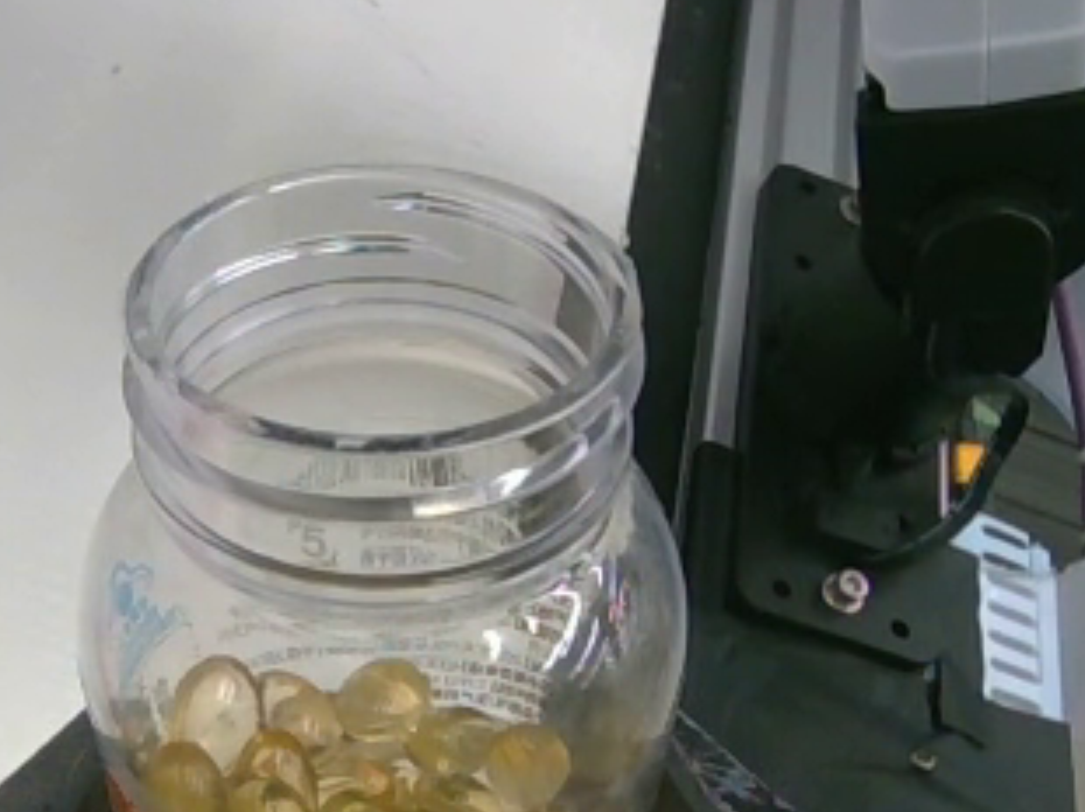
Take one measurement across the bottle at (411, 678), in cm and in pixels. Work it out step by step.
Physical size ≈ 5.0 cm
Edges: (83, 633), (669, 715)
Apparent size = sqrt((669 - 83)^2 + (715 - 633)^2) = 592 px
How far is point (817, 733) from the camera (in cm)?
39.6
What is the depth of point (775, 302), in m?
0.471
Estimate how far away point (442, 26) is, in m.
0.508
